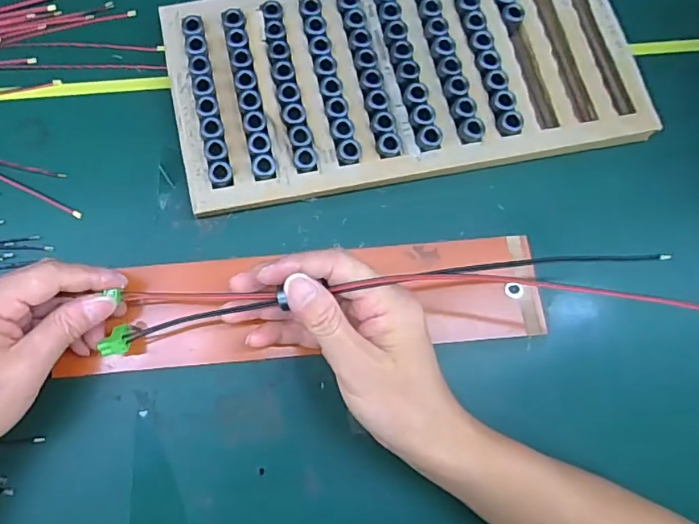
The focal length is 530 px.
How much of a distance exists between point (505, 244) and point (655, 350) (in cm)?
12.4

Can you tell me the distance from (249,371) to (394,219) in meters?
0.157

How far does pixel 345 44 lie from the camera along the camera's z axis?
40.6 cm

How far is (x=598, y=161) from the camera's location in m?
0.446

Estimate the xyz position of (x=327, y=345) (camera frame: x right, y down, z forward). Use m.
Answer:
(-0.015, 0.045, 0.308)

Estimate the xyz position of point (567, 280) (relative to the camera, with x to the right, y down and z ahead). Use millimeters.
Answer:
(160, 11, 445)

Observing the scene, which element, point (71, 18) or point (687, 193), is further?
point (687, 193)

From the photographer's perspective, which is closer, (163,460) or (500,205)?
(163,460)

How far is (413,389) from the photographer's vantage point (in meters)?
0.312

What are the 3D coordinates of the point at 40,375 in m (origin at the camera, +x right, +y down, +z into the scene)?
(-0.179, 0.066, 0.292)

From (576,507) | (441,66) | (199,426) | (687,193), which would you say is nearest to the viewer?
(576,507)

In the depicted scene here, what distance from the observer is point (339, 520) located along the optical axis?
377 millimetres

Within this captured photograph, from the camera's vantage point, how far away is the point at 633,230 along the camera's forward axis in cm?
45.7

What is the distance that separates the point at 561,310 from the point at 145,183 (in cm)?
32.4

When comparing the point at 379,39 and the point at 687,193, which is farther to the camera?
the point at 687,193

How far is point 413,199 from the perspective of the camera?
420 mm

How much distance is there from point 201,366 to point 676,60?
465mm

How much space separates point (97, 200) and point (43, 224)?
0.044 m

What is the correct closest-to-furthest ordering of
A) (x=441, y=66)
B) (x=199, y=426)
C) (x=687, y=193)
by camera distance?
(x=199, y=426)
(x=441, y=66)
(x=687, y=193)

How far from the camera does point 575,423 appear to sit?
0.418 meters

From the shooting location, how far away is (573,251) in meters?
0.447

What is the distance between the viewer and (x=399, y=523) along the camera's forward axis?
0.380 metres

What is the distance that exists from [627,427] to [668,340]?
70 millimetres
